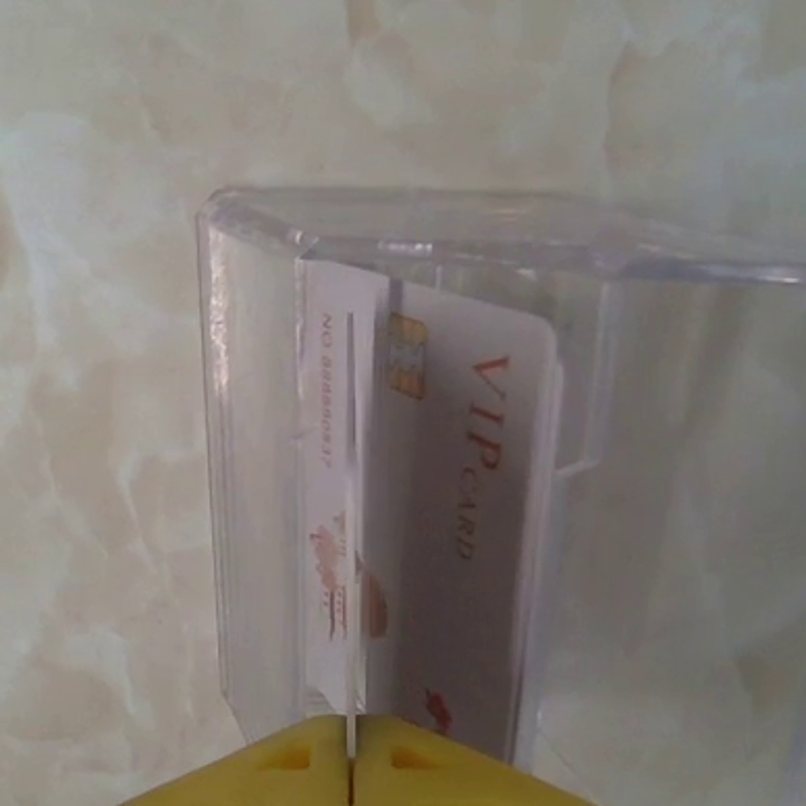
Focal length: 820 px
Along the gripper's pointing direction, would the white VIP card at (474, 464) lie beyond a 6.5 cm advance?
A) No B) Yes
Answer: A
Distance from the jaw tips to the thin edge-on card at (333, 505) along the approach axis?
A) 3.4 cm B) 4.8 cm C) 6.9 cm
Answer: B
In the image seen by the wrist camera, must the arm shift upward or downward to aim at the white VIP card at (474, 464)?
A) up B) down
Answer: A
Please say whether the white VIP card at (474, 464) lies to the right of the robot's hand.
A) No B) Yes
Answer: B
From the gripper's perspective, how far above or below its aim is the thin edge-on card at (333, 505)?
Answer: 0.6 cm up
